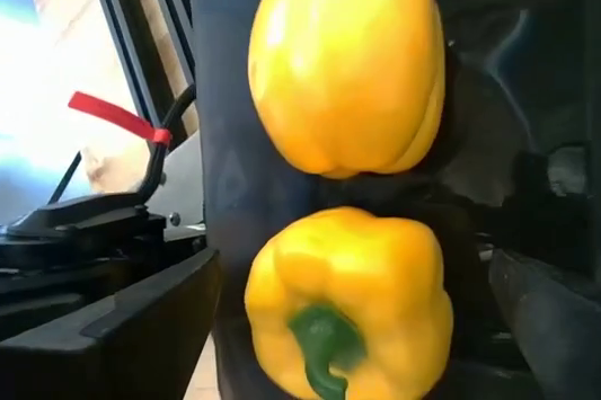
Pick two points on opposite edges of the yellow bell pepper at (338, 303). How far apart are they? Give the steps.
Actual size ≈ 7.0 cm
Opposite edges: (246, 303), (450, 303)
Size in the image = 450 - 246 = 204 px
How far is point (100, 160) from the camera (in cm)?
32.2
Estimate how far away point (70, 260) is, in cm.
10.7
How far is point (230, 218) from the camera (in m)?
0.156
